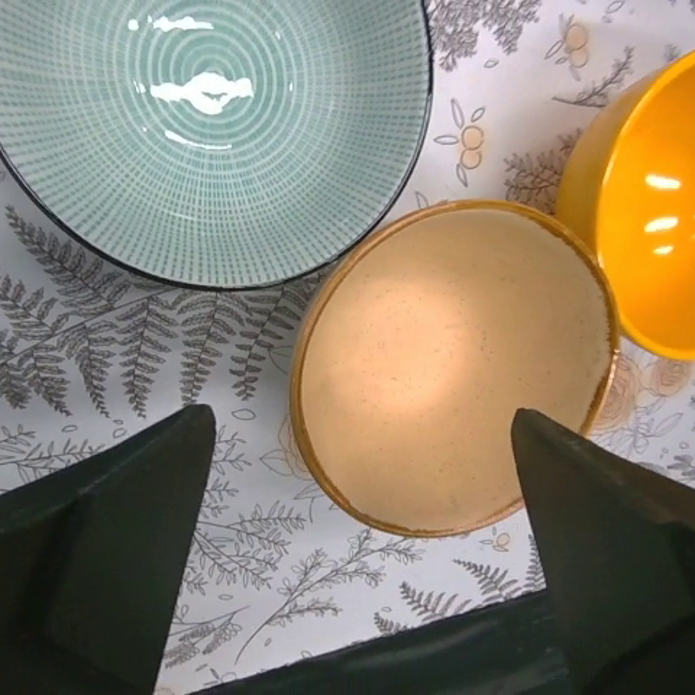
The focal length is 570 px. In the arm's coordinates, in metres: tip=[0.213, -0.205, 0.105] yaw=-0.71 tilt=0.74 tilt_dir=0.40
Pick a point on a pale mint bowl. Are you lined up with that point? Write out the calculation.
Pale mint bowl: at (219, 144)
Spot straight below the gripper: (310, 375)
Error right in the picture ≈ -0.025 m
Error up in the picture ≈ 0.075 m
Picture right, in the arm's axes = (cos(yaw), sin(yaw)) = (cos(-0.71), sin(-0.71)) = (0.758, -0.652)
Picture up, in the arm's axes = (-sin(yaw), cos(yaw)) = (0.652, 0.758)
Move = error right · picture right + error up · picture up = -0.025 · (0.758, -0.652) + 0.075 · (0.652, 0.758) = (0.030, 0.073) m
New position = tip + move = (0.213, -0.205) + (0.030, 0.073) = (0.243, -0.132) m
Length of the move = √(0.030² + 0.073²) = 0.079 m
Lined up (within 0.02 m)? 0.079 ≥ 0.02, so no
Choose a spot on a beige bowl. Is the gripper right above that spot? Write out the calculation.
Beige bowl: at (469, 314)
Spot straight below the gripper: (310, 375)
Error right in the picture ≈ 0.070 m
Error up in the picture ≈ 0.014 m
Picture right, in the arm's axes = (cos(yaw), sin(yaw)) = (cos(-0.71), sin(-0.71)) = (0.758, -0.652)
Picture up, in the arm's axes = (-sin(yaw), cos(yaw)) = (0.652, 0.758)
Move = error right · picture right + error up · picture up = 0.070 · (0.758, -0.652) + 0.014 · (0.652, 0.758) = (0.062, -0.035) m
New position = tip + move = (0.213, -0.205) + (0.062, -0.035) = (0.275, -0.240) m
Length of the move = √(0.062² + (-0.035)²) = 0.071 m
Lined up (within 0.02 m)? 0.071 ≥ 0.02, so no
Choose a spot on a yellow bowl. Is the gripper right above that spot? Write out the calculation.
Yellow bowl: at (694, 188)
Spot straight below the gripper: (310, 375)
Error right in the picture ≈ 0.167 m
Error up in the picture ≈ 0.065 m
Picture right, in the arm's axes = (cos(yaw), sin(yaw)) = (cos(-0.71), sin(-0.71)) = (0.758, -0.652)
Picture up, in the arm's axes = (-sin(yaw), cos(yaw)) = (0.652, 0.758)
Move = error right · picture right + error up · picture up = 0.167 · (0.758, -0.652) + 0.065 · (0.652, 0.758) = (0.169, -0.060) m
New position = tip + move = (0.213, -0.205) + (0.169, -0.060) = (0.382, -0.265) m
Length of the move = √(0.169² + (-0.060)²) = 0.179 m
Lined up (within 0.02 m)? 0.179 ≥ 0.02, so no
